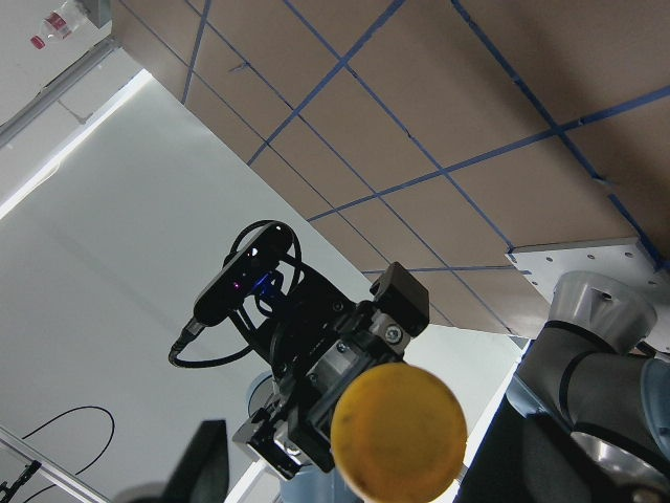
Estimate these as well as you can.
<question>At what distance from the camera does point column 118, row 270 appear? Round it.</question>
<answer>around 8 feet</answer>
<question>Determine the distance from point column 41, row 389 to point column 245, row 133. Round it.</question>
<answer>around 6 feet</answer>
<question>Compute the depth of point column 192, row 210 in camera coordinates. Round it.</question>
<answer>around 8 feet</answer>
